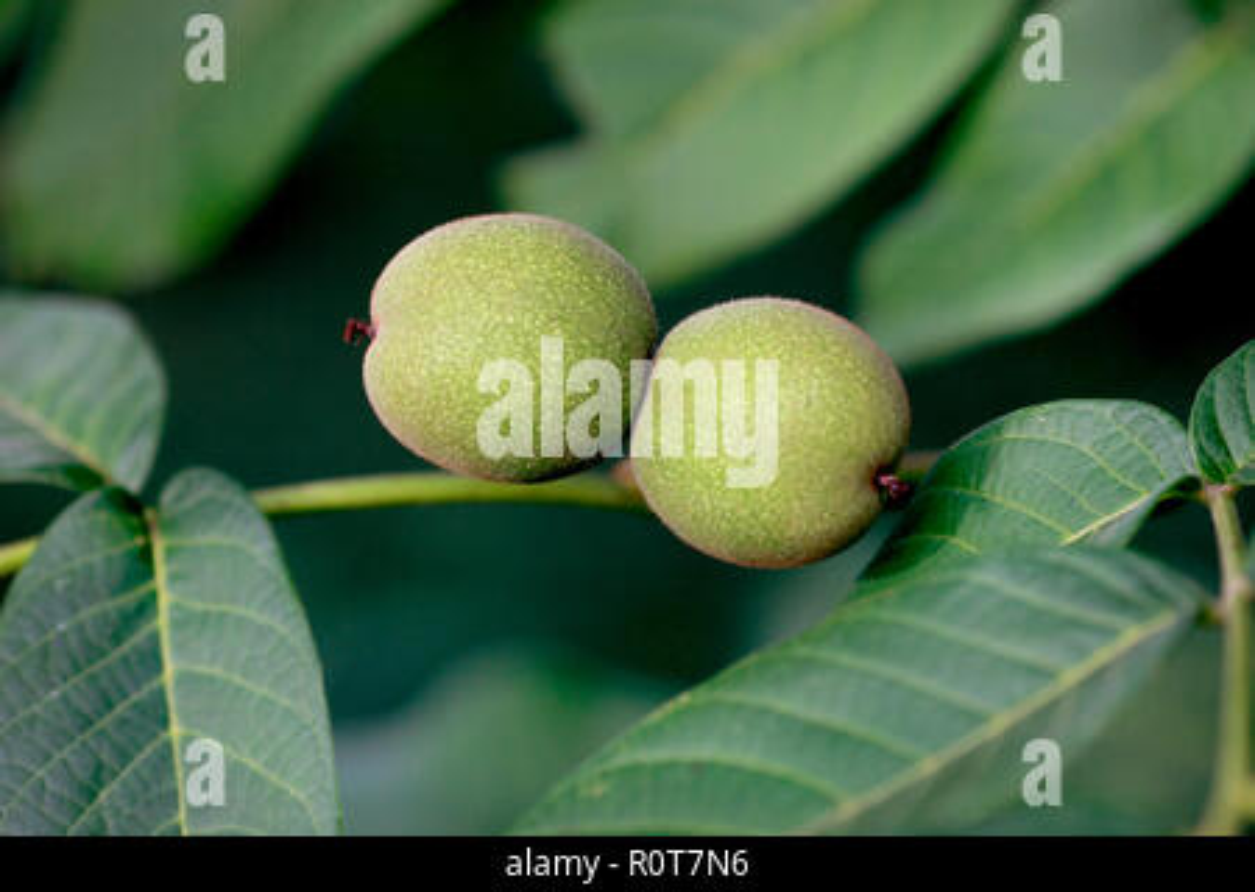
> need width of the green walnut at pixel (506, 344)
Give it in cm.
Close to 3.9 centimetres.
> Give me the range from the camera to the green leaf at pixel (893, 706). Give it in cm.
22.3 centimetres from the camera.
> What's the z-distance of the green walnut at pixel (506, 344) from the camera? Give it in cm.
Roughly 26.0 centimetres from the viewpoint.
